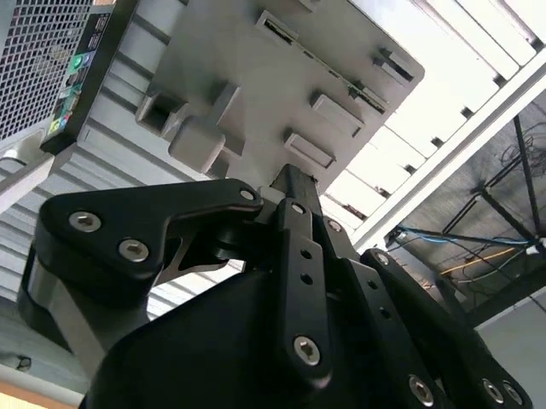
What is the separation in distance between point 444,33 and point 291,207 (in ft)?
0.95

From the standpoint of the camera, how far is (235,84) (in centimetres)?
32.9

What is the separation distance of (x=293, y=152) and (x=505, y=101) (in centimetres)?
22.3

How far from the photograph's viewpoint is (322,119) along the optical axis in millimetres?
344

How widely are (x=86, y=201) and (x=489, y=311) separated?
1.65 metres

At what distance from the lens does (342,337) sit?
3.24 inches

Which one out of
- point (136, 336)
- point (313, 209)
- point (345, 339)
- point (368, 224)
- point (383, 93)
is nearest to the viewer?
point (136, 336)

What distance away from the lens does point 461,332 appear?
0.10 metres

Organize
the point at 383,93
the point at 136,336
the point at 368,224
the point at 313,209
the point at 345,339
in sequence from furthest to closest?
the point at 368,224, the point at 383,93, the point at 313,209, the point at 345,339, the point at 136,336

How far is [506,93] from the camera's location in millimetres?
335

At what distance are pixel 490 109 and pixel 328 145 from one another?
16.8 cm

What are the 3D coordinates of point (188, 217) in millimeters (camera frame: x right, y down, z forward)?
(-23, 4, 95)

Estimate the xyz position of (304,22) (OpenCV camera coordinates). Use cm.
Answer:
(2.9, -16.1, 30.0)

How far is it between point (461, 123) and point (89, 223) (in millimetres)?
378

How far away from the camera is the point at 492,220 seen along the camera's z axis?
1.35m

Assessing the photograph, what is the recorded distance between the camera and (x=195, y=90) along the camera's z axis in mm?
333

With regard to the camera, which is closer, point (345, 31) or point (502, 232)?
point (345, 31)

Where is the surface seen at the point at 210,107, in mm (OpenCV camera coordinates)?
(-62, -95, 340)

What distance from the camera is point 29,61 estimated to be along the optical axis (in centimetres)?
22.1

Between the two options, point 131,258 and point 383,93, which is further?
point 383,93

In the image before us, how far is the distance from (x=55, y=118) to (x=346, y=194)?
309mm

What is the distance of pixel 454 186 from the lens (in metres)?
1.29

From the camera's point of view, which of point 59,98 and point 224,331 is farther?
point 59,98
